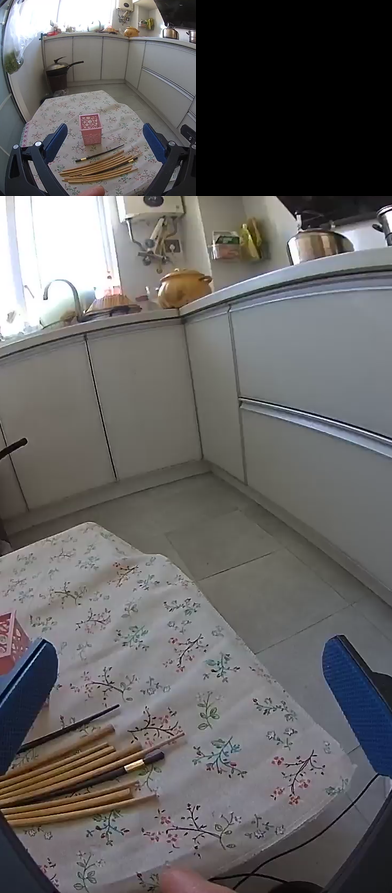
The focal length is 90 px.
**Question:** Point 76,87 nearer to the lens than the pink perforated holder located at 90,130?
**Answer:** no

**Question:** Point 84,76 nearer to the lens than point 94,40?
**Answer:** no

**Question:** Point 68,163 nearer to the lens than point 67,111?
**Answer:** yes

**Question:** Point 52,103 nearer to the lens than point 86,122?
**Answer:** no

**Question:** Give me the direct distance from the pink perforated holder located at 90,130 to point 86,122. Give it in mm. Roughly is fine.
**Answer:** 67mm

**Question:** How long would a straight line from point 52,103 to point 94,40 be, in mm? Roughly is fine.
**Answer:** 978mm

